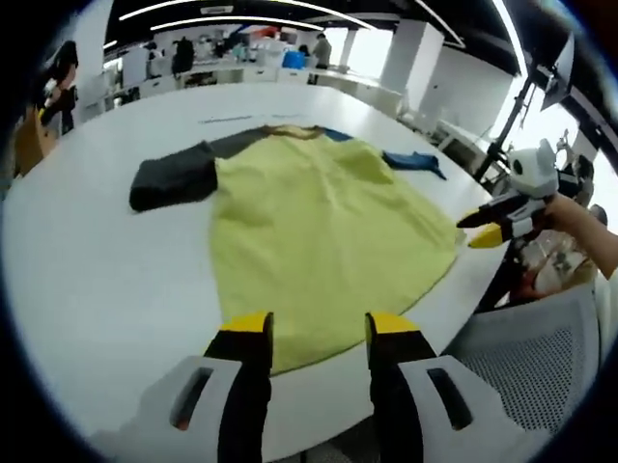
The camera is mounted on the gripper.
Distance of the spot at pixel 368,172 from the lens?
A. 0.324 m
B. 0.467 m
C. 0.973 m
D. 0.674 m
A. 0.324 m
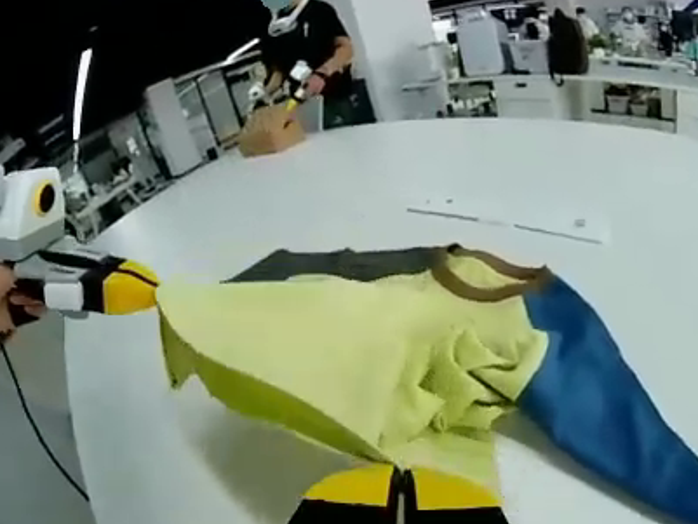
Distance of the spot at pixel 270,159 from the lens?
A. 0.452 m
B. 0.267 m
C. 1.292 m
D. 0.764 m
C. 1.292 m
